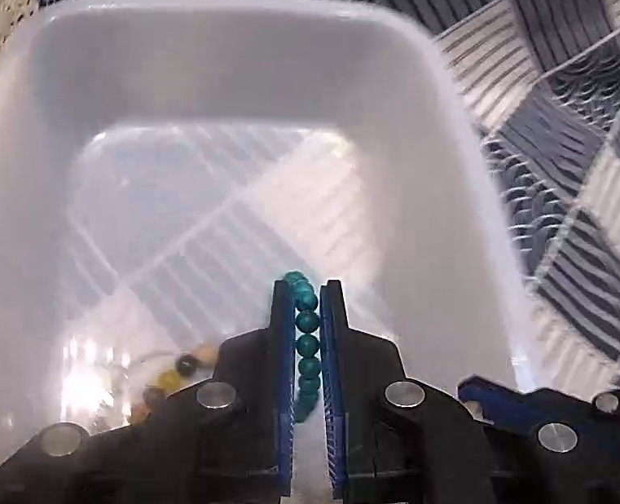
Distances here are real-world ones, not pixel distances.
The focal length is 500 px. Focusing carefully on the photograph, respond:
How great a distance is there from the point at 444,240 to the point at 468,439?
0.143m

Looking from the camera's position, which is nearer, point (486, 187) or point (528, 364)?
point (528, 364)

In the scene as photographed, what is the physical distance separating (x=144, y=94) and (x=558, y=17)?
27.4cm

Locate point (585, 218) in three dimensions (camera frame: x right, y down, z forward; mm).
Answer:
(175, -15, 285)

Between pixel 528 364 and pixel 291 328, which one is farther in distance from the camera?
pixel 528 364

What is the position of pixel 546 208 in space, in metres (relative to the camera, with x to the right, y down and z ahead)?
(0.144, -0.023, 0.282)

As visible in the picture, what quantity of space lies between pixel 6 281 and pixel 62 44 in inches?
4.51

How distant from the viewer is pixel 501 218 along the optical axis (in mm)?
191

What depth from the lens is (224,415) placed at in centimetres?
7.9

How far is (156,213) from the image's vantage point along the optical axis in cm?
23.9

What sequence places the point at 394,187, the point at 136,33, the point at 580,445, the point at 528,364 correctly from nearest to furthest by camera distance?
the point at 580,445 < the point at 528,364 < the point at 136,33 < the point at 394,187

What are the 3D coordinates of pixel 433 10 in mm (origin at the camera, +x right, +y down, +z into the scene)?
(78, -147, 278)

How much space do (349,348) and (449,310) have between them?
118 millimetres

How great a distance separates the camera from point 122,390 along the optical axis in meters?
0.201

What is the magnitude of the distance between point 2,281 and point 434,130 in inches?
7.57

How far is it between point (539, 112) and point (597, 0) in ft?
0.308

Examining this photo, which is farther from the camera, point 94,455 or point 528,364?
point 528,364

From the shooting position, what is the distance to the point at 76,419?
7.49 inches

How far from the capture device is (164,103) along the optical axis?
0.251m

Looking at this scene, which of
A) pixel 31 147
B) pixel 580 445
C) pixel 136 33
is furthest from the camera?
pixel 136 33

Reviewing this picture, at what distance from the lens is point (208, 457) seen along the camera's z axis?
74 mm

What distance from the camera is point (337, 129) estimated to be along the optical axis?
275 mm

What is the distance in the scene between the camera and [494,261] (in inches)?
7.16
